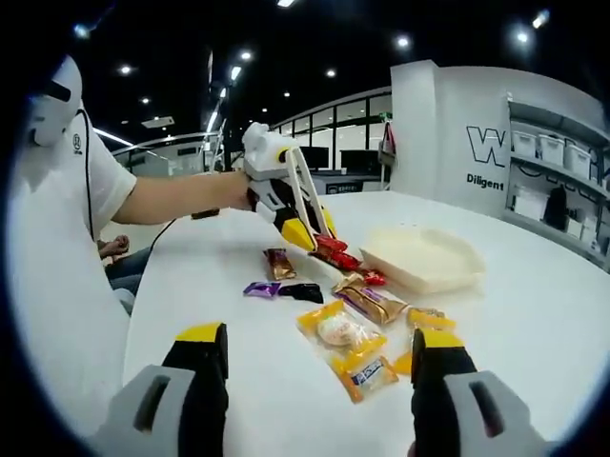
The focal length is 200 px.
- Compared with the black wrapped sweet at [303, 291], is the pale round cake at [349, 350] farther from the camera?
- Nope
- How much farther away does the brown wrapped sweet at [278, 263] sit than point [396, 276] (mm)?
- by 40 mm
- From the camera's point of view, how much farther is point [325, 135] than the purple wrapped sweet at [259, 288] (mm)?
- I'd say 3842 mm.
